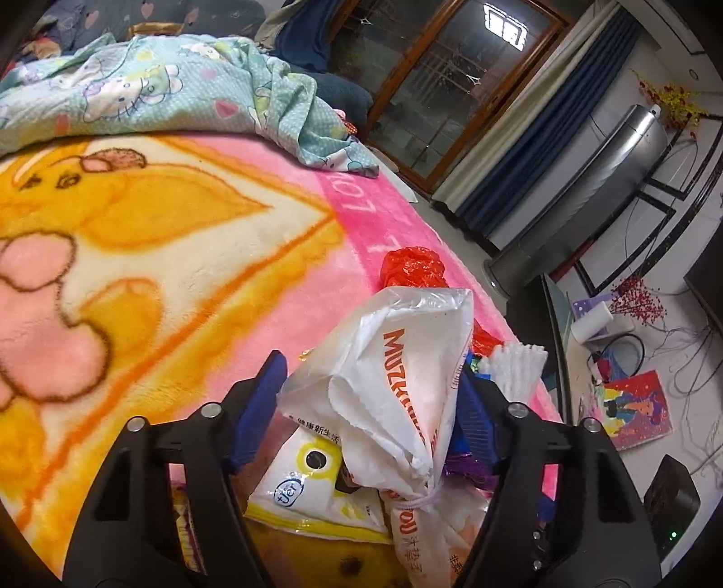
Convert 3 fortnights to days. Three fortnights are 42 days.
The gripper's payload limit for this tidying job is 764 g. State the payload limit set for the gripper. 764 g
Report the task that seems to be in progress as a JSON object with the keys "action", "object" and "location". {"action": "picking up or handling", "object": "white plastic bag", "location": "bed"}
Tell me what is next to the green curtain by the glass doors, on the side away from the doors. The dark curtain is blue, not green; a tall silver cylindrical unit is beside it.
Relative to the yellow-and-white wrapper at (x=312, y=484), how far back does the red plastic bag at (x=414, y=267) sit? 4.8 inches
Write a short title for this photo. Gripper Tidying a Colorful Bed
